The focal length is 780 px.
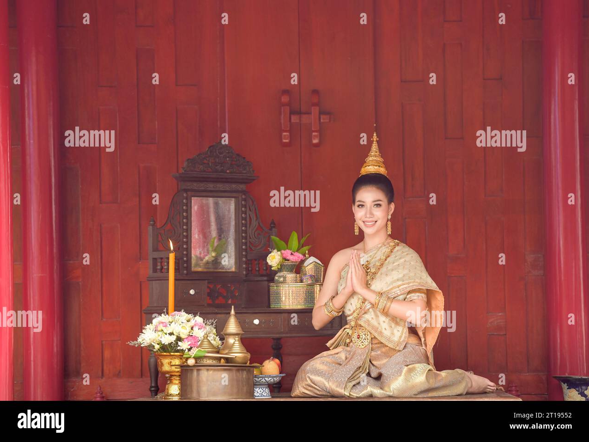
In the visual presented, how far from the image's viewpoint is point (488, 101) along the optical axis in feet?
19.0

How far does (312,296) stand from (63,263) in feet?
6.15

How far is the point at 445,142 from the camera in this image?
18.9 ft

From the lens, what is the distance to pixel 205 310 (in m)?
4.99

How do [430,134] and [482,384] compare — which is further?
[430,134]

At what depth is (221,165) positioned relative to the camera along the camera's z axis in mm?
5215

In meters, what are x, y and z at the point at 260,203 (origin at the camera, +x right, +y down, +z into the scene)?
(-0.25, -0.13, 5.70)

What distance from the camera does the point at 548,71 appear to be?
5542 mm

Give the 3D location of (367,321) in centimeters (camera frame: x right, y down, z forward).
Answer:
(41, 56, 434)

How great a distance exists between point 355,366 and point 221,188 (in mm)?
1657

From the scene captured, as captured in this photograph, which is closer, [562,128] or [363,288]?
[363,288]

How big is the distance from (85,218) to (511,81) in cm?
330

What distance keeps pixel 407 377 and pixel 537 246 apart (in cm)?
220

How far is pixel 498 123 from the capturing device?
5765 millimetres

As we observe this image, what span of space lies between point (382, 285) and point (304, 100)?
1928 millimetres

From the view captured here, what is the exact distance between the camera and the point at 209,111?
573cm

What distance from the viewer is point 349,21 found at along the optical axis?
5.79 metres

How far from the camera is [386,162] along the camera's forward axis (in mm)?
5738

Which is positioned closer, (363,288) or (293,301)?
(363,288)

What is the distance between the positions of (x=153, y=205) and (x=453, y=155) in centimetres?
224
